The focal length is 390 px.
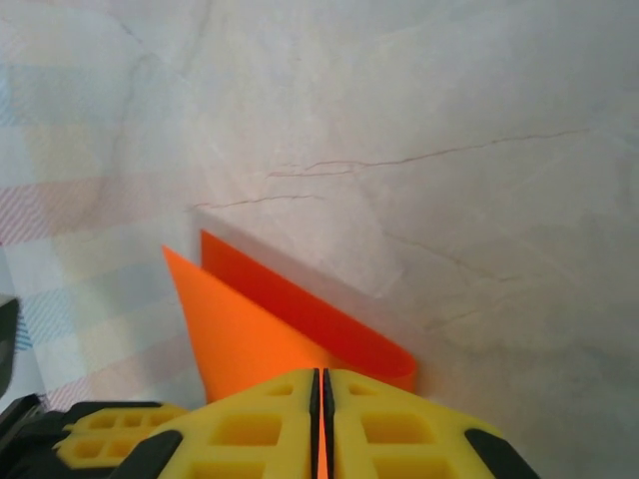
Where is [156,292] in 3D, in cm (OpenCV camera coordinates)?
(-7.7, 2.5, 19.1)

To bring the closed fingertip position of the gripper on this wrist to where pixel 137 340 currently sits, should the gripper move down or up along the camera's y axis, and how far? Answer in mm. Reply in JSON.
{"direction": "down", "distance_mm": 24}

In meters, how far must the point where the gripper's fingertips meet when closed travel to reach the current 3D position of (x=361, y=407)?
0.025

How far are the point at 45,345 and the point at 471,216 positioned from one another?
575mm

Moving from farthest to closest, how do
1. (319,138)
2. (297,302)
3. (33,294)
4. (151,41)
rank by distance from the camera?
(33,294), (151,41), (297,302), (319,138)

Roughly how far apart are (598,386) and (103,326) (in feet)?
0.954

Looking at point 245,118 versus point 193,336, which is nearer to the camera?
point 245,118

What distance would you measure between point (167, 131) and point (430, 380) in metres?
0.122

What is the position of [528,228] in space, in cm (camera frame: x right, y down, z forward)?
(3.7, -0.2, 6.7)

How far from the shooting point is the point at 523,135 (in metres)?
0.064

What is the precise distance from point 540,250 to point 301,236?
0.194 ft

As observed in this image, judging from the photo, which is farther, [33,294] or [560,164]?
[33,294]

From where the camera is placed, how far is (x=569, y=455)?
0.072 metres

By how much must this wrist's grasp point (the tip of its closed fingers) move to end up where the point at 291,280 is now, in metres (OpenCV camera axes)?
(-0.008, -0.023, 0.023)

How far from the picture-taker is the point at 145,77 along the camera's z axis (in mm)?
146

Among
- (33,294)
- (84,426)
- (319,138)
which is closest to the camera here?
(319,138)

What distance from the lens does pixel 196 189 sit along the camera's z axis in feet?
0.459

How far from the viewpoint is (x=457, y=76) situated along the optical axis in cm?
6.9

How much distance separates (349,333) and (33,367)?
73.7 cm

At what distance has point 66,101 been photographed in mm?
212

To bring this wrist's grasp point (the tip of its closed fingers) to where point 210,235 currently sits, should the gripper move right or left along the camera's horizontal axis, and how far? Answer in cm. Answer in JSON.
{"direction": "left", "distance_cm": 3.9}

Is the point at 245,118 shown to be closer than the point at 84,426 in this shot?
Yes

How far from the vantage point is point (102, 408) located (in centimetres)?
17.9

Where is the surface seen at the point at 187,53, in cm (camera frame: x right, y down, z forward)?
(-4.0, -6.0, 12.4)

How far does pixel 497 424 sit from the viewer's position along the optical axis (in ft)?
0.264

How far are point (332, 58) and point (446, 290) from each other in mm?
56

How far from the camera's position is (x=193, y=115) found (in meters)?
0.130
